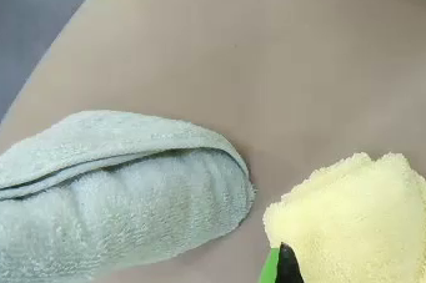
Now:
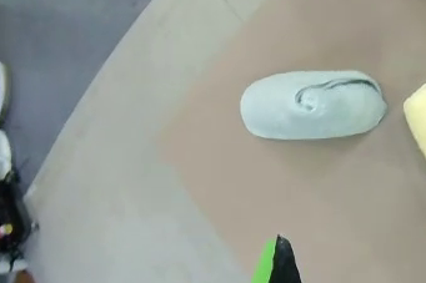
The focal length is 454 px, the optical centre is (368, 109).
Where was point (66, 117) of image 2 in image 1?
[8, 110]
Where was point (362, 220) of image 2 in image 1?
out of view
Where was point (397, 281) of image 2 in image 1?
out of view
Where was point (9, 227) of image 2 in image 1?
out of view
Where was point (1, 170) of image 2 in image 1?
out of view
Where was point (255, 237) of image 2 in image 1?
out of view
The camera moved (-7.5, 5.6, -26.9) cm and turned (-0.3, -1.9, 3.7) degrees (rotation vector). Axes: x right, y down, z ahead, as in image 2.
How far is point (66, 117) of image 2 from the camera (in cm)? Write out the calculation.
Same point in image 1: (8, 110)
Lens distortion: too large to triangulate
Depth by eye ≈ 192.5 cm
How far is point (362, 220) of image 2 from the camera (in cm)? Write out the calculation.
Same point in image 1: out of view, so can't triangulate
Depth by eye ≈ 53.7 cm
